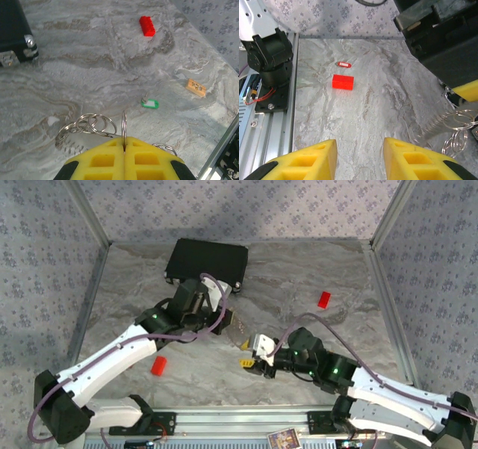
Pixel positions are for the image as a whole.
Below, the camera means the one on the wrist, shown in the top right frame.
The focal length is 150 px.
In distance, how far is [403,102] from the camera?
429mm

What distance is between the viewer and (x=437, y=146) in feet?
1.131

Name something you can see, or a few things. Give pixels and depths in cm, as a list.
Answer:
- red tag [344,64]: 50.9 cm

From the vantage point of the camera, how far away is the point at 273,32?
0.302 metres

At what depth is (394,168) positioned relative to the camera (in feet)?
0.227

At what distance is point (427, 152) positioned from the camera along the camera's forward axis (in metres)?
0.070

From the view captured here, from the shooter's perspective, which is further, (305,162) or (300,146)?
(300,146)

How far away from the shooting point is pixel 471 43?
0.102 meters

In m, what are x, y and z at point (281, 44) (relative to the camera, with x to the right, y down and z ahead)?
(-0.171, -0.101, 0.320)

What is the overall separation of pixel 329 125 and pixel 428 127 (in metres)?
0.253

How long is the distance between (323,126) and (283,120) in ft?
0.308

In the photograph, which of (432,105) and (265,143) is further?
(432,105)

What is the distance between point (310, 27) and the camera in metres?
0.627

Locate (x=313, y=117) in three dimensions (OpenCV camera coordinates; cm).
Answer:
(-11.1, 6.5, 35.3)

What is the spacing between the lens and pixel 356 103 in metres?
0.402

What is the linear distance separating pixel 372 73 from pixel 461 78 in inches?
15.47

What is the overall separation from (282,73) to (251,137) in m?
0.159

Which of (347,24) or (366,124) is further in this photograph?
(347,24)
